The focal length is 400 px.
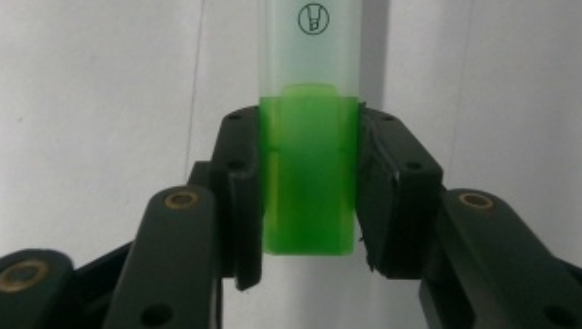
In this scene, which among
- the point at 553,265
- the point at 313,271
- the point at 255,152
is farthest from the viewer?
the point at 313,271

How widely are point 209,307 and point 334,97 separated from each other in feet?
0.182

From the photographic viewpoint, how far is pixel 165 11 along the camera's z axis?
0.144 m

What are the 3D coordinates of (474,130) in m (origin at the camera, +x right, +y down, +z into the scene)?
(0.061, -0.011, 0.135)

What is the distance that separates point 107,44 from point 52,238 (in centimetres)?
7.8

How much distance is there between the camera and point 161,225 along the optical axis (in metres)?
0.069

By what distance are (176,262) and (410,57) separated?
0.108 metres

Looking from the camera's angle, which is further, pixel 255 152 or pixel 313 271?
pixel 313 271

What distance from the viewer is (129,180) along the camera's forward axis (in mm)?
148

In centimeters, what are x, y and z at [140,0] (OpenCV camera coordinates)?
(-5.5, -6.0, 14.5)

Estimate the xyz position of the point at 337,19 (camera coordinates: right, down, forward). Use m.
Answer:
(0.011, -0.033, 0.093)

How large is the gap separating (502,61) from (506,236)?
84mm

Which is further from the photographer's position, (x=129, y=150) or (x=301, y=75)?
(x=129, y=150)

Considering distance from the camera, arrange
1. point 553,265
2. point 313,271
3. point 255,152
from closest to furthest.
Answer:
point 553,265
point 255,152
point 313,271

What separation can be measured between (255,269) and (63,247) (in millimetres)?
107

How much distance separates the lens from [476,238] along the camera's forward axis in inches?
2.75

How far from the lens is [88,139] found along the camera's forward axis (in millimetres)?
149

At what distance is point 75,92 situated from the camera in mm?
149

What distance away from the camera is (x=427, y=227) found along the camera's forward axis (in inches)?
3.26

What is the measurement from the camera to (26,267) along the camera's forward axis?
0.061m

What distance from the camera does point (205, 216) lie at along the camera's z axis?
0.072m

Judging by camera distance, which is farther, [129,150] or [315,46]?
[129,150]

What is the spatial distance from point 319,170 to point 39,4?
13.2cm
